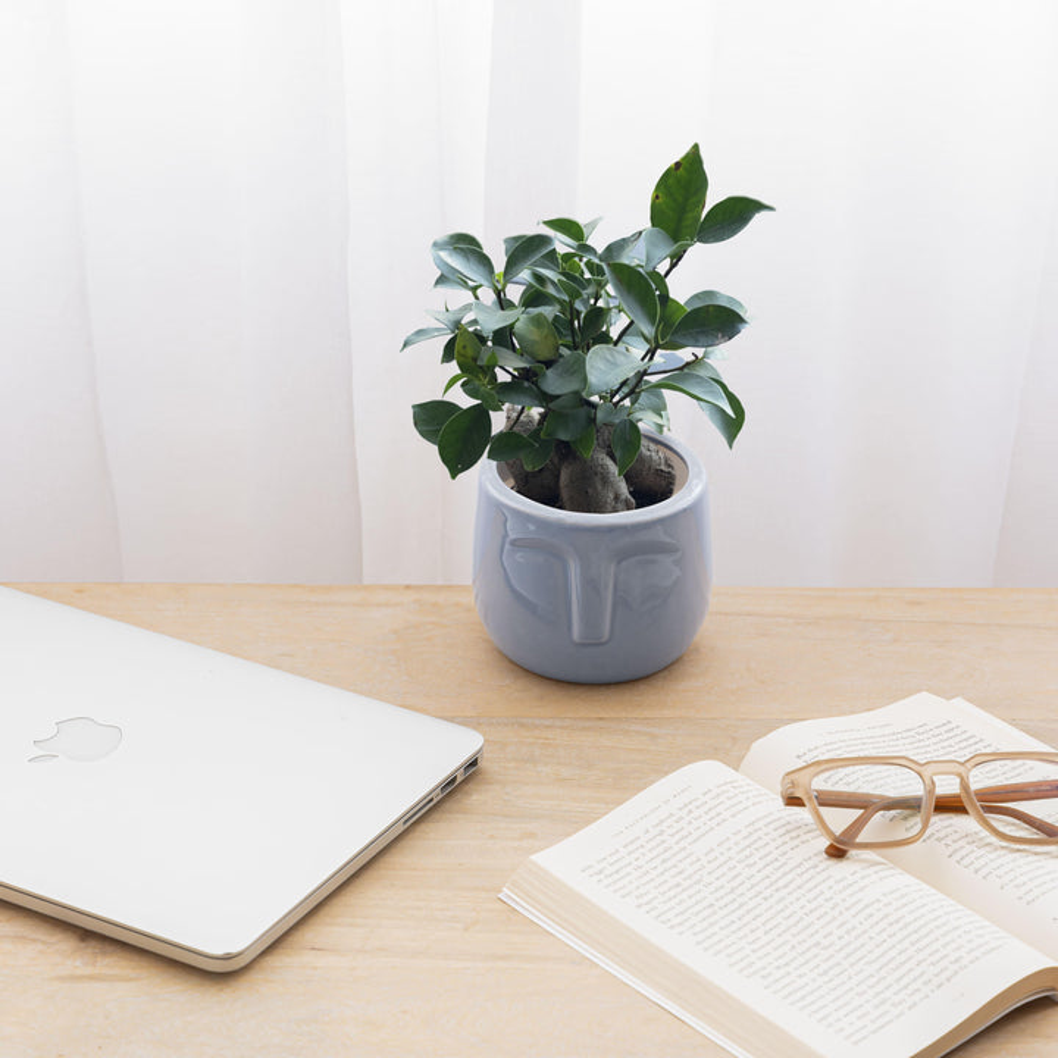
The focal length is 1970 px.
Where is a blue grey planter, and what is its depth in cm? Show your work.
Pixel: (594, 578)
Edges: (473, 587), (711, 572)
Size in pixels = sqrt((711 - 473)**2 + (587 - 572)**2) = 238 px
Real size ~ 12.3 cm
Distance from the camera = focal length * real size / size in pixels = 1970 * 12.3 / 238 = 101.8 cm
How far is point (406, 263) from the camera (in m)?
1.34
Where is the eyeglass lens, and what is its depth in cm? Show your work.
Pixel: (870, 801)
Edges: (813, 795), (922, 807)
Size in pixels = sqrt((922 - 813)**2 + (807 - 795)**2) = 110 px
Real size ~ 5.1 cm
Distance from the camera = focal length * real size / size in pixels = 1970 * 5.1 / 110 = 91.3 cm
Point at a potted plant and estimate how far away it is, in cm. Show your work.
Pixel: (589, 431)
Edges: (576, 678), (594, 224)
Size in pixels = sqrt((594 - 576)**2 + (678 - 224)**2) = 454 px
Real size ~ 23.1 cm
Distance from the camera = focal length * real size / size in pixels = 1970 * 23.1 / 454 = 100.2 cm
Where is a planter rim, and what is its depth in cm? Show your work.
Pixel: (613, 516)
Edges: (484, 487), (704, 484)
Size in pixels = sqrt((704 - 484)**2 + (487 - 484)**2) = 220 px
Real size ~ 11.4 cm
Distance from the camera = focal length * real size / size in pixels = 1970 * 11.4 / 220 = 102.1 cm
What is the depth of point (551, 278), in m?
0.99
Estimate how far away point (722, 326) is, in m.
0.96
